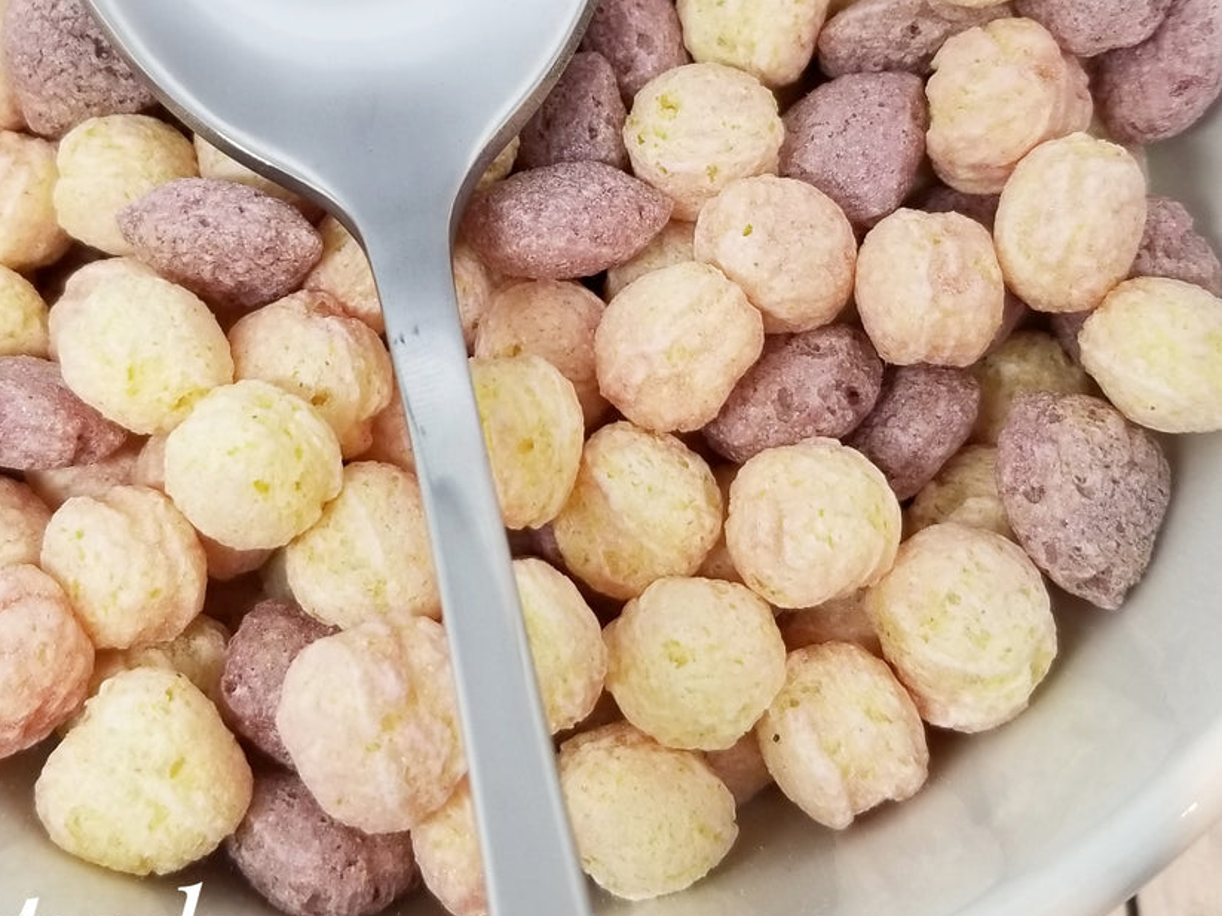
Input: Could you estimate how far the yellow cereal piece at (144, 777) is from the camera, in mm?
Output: 180 mm
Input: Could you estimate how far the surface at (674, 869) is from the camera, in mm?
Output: 179 mm
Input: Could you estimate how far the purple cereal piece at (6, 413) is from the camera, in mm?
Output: 189 mm
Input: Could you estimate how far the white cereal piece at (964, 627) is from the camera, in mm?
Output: 183 mm
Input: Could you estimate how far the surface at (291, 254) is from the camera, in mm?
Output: 194 mm
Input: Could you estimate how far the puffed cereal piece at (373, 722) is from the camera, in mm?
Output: 176 mm
